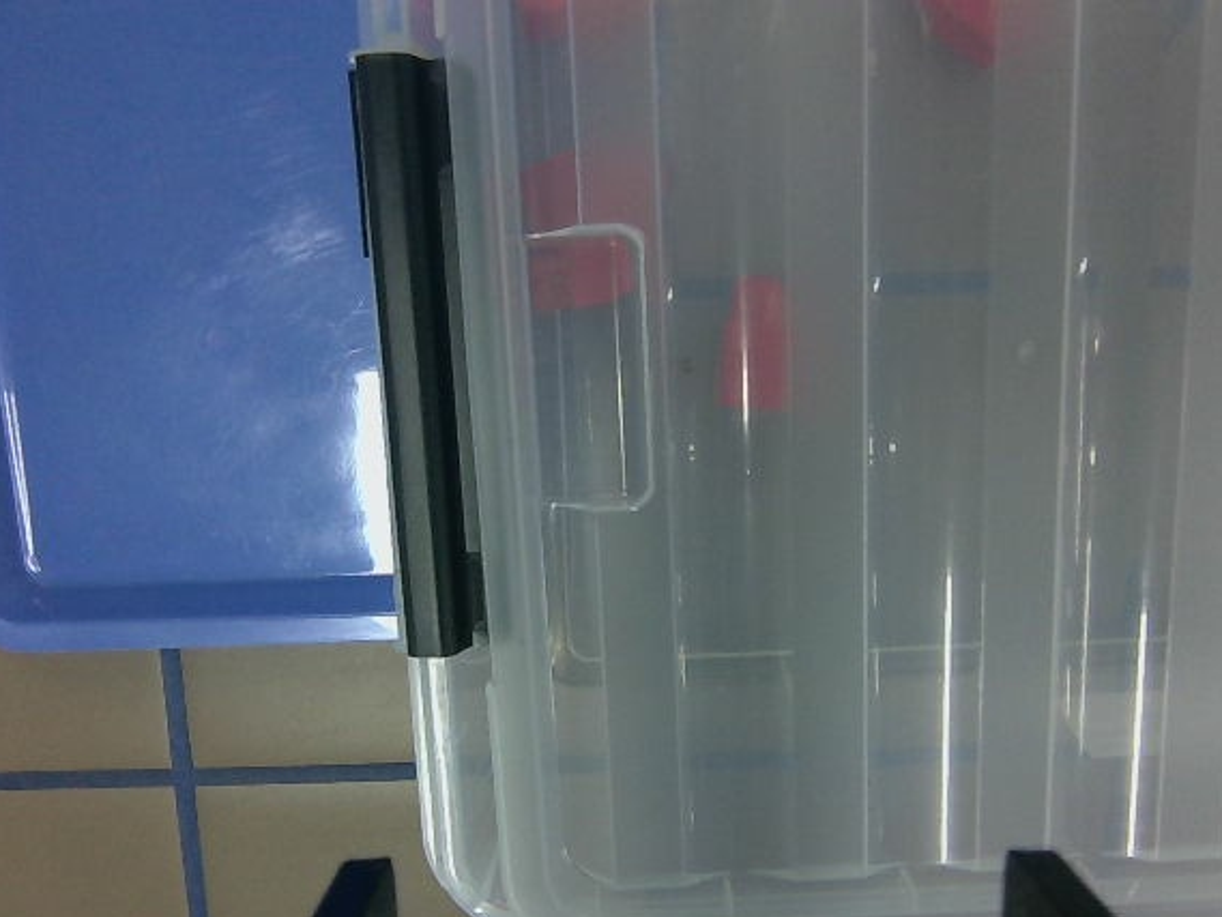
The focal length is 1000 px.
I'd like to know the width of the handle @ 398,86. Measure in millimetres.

23 millimetres

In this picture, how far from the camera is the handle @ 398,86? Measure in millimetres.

277 millimetres

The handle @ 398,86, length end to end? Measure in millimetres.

173 millimetres

